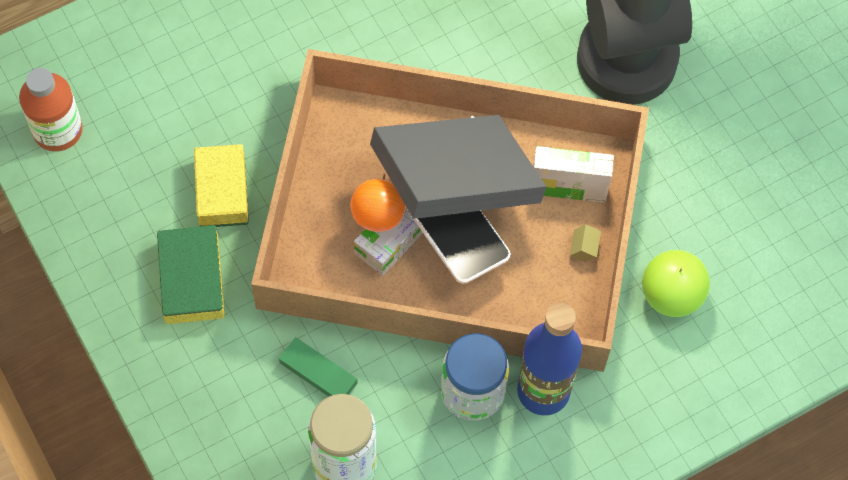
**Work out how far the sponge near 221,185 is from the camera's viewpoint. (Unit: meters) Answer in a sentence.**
The sponge near 221,185 is at a depth of 2.17 m.

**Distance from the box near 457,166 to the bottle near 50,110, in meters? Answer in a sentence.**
Measured point to point, the bottle near 50,110 and the box near 457,166 are 0.47 m apart.

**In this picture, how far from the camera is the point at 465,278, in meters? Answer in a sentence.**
Seen from the camera, the point at 465,278 lies at a depth of 2.11 m.

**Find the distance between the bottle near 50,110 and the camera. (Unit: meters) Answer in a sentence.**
Along the camera's viewing axis, the bottle near 50,110 is 2.14 m out.

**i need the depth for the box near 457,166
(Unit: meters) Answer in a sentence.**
The camera depth at the box near 457,166 is 2.10 m.

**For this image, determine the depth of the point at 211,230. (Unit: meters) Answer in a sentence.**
The point at 211,230 appears at a camera distance of 2.15 m.

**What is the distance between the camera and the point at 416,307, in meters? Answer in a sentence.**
The z-distance from the camera to the point at 416,307 is 2.15 m.

